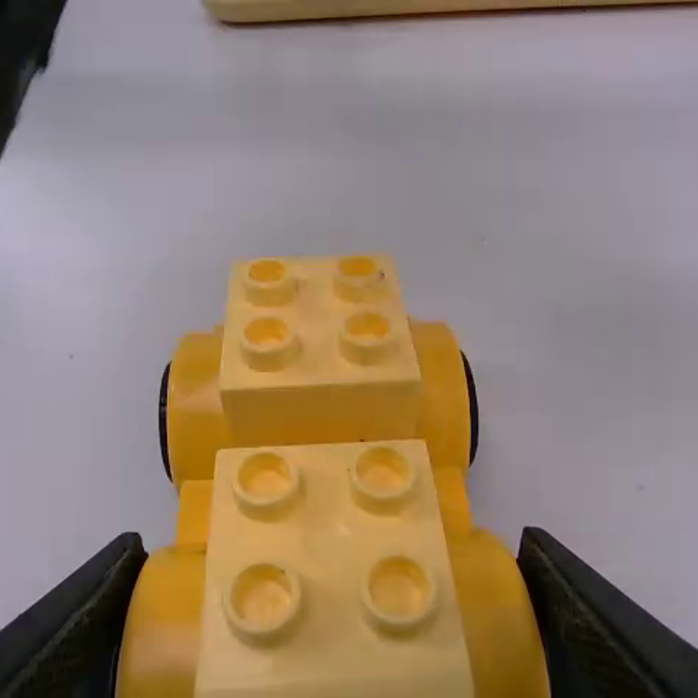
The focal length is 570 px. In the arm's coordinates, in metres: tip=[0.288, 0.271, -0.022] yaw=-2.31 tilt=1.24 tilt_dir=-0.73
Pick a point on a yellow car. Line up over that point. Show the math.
Yellow car: pixel (317, 416)
Spot straight below the gripper: (336, 564)
Offset right in the image ≈ -0.002 m
Offset up in the image ≈ 0.018 m
Image right, in the arm's axes = (cos(yaw), sin(yaw)) = (cos(-2.31), sin(-2.31)) = (-0.674, -0.739)
Image up, in the arm's axes = (-sin(yaw), cos(yaw)) = (0.739, -0.674)
Move = offset right · image right + offset up · image up = -0.002 · (-0.674, -0.739) + 0.018 · (0.739, -0.674) = (0.015, -0.011) m
Target = tip + move = (0.288, 0.271) + (0.015, -0.011) = (0.303, 0.260) m
Distance to move = √(0.015² + (-0.011)²) = 0.019 m
Lined up before moving (within 0.02 m)? 0.019 < 0.02, so yes
